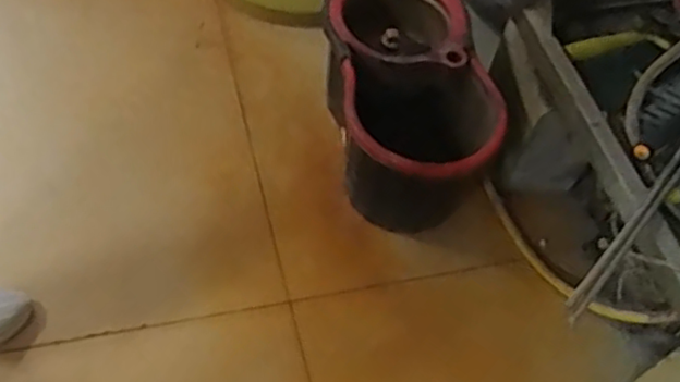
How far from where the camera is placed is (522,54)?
3.884 feet

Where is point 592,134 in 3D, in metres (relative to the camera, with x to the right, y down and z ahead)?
(0.349, -0.078, 1.021)

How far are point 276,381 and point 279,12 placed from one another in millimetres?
798

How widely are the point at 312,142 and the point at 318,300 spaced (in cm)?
30.5

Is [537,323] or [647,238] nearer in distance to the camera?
[647,238]

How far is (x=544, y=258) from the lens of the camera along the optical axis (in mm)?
1234

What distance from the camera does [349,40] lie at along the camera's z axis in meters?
1.173

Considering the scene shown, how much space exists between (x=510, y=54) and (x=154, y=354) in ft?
2.544

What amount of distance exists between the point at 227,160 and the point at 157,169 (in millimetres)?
134

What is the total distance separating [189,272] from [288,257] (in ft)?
0.540

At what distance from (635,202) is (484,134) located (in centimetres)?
28.7

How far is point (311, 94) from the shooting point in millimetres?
1356

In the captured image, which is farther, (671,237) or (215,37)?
(215,37)

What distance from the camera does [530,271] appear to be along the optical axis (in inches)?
46.70

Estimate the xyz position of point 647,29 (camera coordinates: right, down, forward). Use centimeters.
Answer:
(48.9, -25.6, 118.9)

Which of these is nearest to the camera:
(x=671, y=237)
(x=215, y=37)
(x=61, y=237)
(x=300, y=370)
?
(x=671, y=237)

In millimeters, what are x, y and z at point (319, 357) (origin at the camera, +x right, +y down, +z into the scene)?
(-32, 254, 1060)

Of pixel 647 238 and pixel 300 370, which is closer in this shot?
pixel 647 238

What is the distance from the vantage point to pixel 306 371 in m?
1.048

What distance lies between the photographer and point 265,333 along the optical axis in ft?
3.529

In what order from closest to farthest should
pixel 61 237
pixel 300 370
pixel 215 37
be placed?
1. pixel 300 370
2. pixel 61 237
3. pixel 215 37

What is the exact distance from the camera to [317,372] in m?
1.047

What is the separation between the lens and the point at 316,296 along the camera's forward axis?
1.113m
